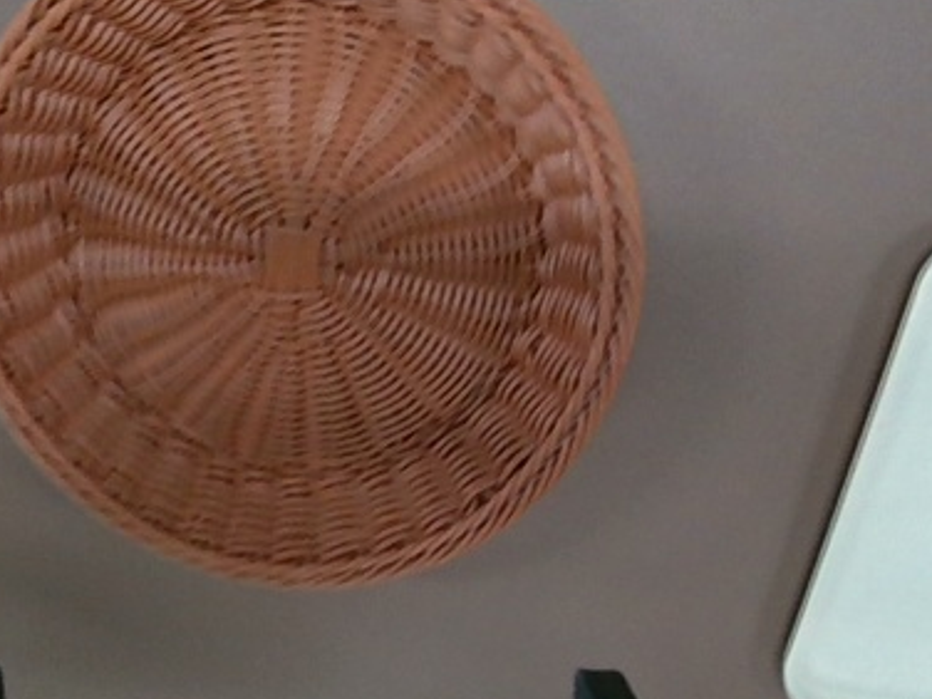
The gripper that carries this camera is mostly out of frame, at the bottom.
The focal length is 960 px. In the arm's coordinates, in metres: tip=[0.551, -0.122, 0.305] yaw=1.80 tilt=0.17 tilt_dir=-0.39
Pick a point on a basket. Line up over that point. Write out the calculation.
Basket: pixel (298, 224)
Where the gripper would land: (401, 295)
Error right in the picture ≈ -0.047 m
Error up in the picture ≈ 0.032 m
Picture right, in the arm's axes = (cos(yaw), sin(yaw)) = (cos(1.80), sin(1.80)) = (-0.227, 0.974)
Picture up, in the arm's axes = (-sin(yaw), cos(yaw)) = (-0.974, -0.227)
Move = error right · picture right + error up · picture up = -0.047 · (-0.227, 0.974) + 0.032 · (-0.974, -0.227) = (-0.020, -0.053) m
Target = tip + move = (0.551, -0.122) + (-0.020, -0.053) = (0.531, -0.175) m
Distance to move = √((-0.020)² + (-0.053)²) = 0.057 m
Already lined up (within 0.02 m)? 0.057 ≥ 0.02, so no
